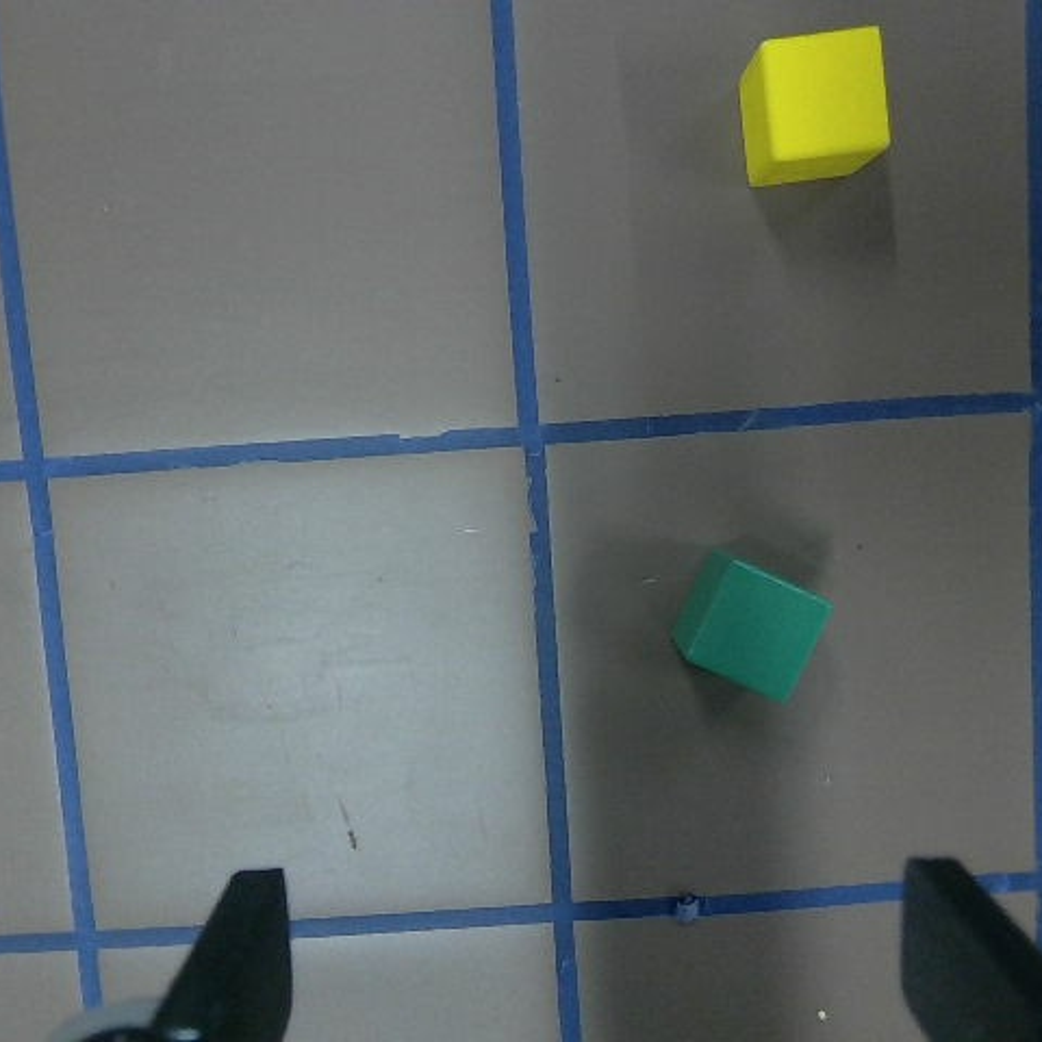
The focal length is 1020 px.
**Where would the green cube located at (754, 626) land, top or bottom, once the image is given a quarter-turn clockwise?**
bottom

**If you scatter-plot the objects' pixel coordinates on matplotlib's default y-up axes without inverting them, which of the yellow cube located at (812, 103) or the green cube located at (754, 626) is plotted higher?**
the green cube

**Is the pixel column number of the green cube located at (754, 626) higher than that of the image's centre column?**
yes

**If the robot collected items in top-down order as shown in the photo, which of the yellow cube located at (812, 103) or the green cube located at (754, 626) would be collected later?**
the green cube

